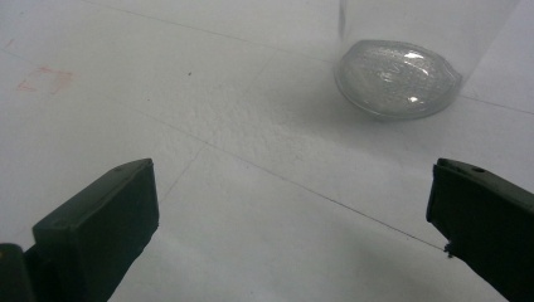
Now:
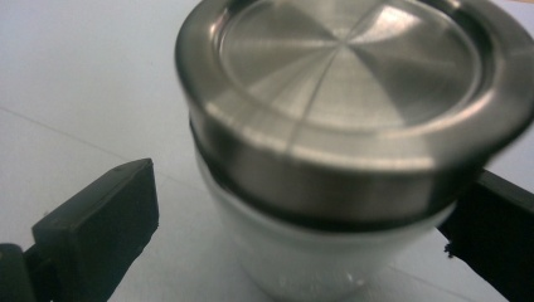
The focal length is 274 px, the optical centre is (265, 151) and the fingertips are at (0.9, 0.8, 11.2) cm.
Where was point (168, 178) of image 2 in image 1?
[278, 50]
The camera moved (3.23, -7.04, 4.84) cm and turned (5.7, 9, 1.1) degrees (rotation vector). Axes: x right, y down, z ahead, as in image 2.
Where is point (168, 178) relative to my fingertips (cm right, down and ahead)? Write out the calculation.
Same point in image 1: (278, 50)
Lens distortion: small
With the camera's turn undone = (278, 50) rotated by (-5.7, -9, -1.1) degrees = (233, 80)
Shift in y = 80 − 178 = -98 px
Pixels from centre = 80 − 151 = -71 px
Depth = (focal length × move down − pixels from centre × move ahead) / shift = (274 × (-7.04) − (-71) × 4.84) / (-98) = (-1928.96 − (-343.64)) / (-98) = -1585.32 / (-98) = 16.2 cm
Right of the camera = (x − centre x) × depth / focal length = (168 − 265) × 16.2 / 274 = -5.7 cm
Down from the camera = (y − centre y) × depth / focal length = (178 − 151) × 16.2 / 274 = 1.6 cm
From the fingertips = (right, down, depth) − fingertips = (-5.7, 1.6, 16.2) − (0.9, 0.8, 11.2) = (-6.6, 0.8, 5.0) cm
Would closing now pinch that exact spot? no
